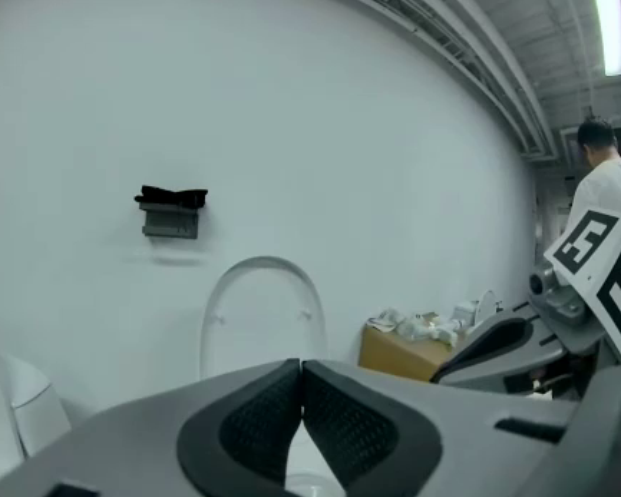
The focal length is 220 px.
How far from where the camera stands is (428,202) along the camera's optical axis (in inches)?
46.59

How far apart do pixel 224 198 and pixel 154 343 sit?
567mm

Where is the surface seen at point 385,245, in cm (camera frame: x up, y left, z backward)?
(1.5, -36.5, -103.3)

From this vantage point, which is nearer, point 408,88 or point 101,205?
point 101,205

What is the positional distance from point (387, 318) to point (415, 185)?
738mm

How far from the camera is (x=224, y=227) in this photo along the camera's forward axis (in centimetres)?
71.2

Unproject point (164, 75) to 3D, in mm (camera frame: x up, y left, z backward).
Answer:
(657, 534, -583)

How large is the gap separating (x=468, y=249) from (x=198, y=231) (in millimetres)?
1735

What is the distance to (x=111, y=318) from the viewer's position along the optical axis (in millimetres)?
541

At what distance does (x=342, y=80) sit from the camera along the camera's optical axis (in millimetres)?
916

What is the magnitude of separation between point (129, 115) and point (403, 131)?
128.9 centimetres

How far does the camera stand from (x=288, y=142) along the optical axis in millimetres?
806

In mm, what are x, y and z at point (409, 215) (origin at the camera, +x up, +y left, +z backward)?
(179, -532, -1109)

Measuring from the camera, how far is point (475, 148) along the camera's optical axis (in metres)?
1.529

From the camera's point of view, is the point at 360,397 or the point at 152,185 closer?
the point at 360,397

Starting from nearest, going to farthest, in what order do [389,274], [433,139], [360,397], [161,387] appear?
[360,397] < [161,387] < [389,274] < [433,139]

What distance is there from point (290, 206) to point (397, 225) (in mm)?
583

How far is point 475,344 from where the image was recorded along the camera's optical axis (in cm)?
15.9

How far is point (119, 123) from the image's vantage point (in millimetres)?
534

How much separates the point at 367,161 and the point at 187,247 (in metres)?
0.858

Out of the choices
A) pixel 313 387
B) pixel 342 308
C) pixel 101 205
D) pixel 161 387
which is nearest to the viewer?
pixel 313 387

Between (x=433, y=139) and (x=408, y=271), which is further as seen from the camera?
(x=433, y=139)

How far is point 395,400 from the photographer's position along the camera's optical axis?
65 mm
